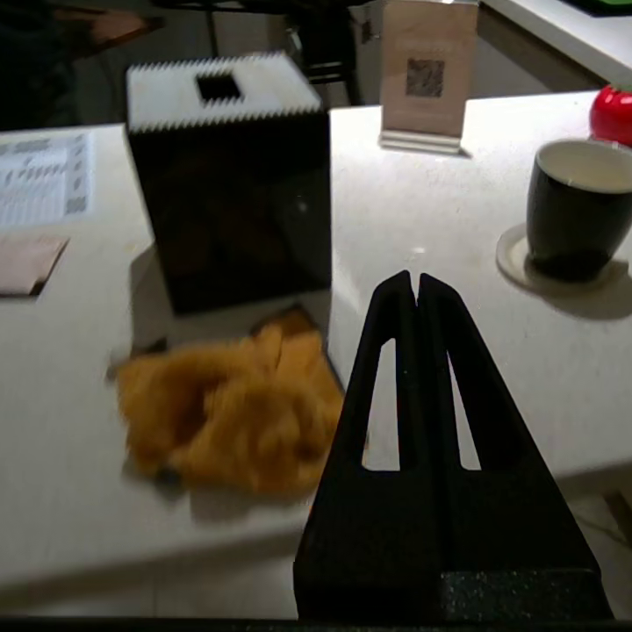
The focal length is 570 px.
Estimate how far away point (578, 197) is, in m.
0.43
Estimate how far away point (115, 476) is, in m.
0.33
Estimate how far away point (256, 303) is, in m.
0.46
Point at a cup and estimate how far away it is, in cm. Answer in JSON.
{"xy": [583, 206], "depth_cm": 43.2}
